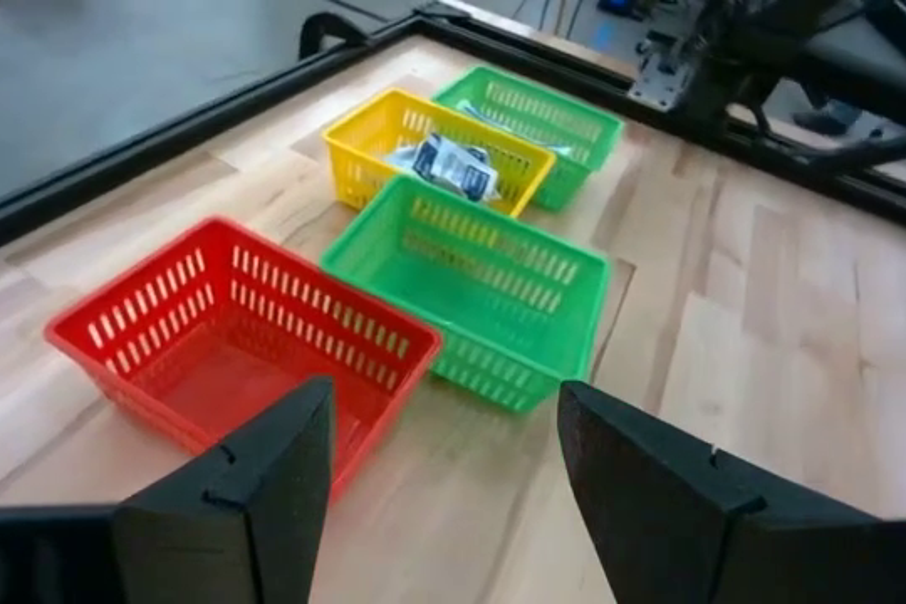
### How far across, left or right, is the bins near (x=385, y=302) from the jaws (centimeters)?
left 2.1 centimeters

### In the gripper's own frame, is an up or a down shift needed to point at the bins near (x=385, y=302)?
down

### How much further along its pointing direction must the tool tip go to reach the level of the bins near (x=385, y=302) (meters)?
0.184 meters

